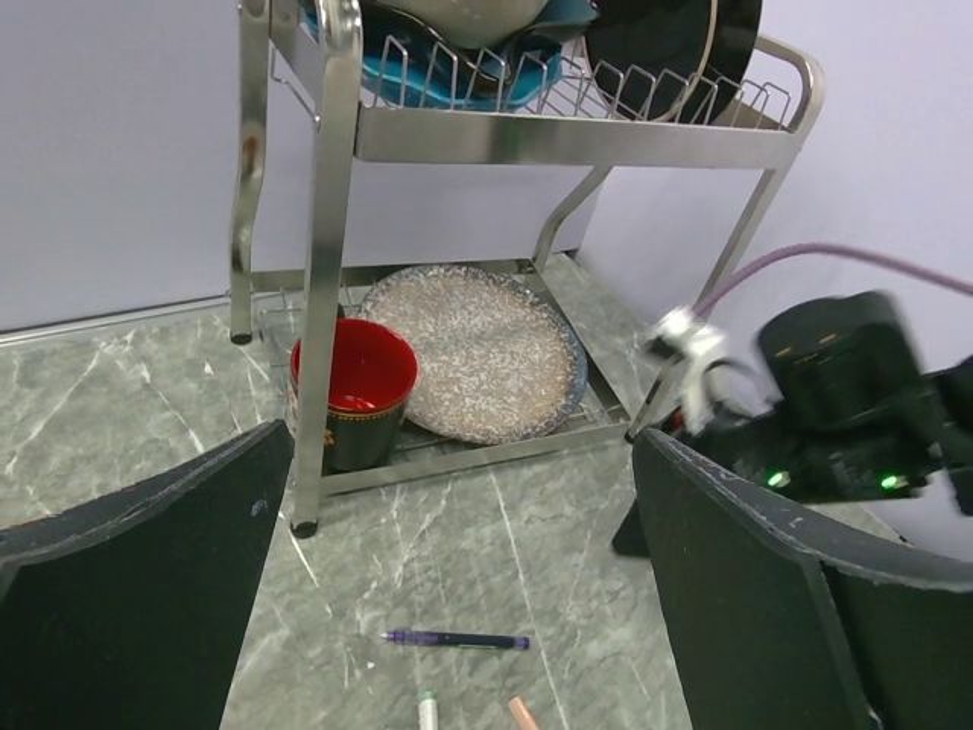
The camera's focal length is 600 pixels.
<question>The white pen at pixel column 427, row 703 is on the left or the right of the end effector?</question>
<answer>left</answer>
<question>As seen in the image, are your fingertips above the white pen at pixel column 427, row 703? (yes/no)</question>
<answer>Yes</answer>
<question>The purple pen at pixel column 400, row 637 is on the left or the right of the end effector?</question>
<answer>left</answer>
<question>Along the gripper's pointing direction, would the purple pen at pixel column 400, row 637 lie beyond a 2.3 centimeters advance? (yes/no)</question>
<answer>Yes</answer>
